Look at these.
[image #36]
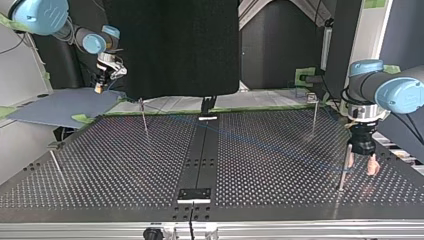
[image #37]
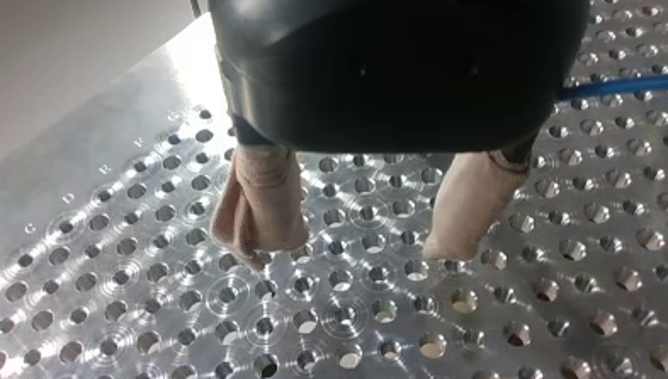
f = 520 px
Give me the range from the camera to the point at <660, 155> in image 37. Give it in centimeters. 20.8
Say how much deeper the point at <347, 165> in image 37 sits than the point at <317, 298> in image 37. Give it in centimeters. 3.6
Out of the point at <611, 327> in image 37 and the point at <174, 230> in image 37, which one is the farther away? point at <174, 230> in image 37
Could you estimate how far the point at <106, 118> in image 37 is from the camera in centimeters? 26.0
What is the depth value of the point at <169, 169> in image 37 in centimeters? 23.5
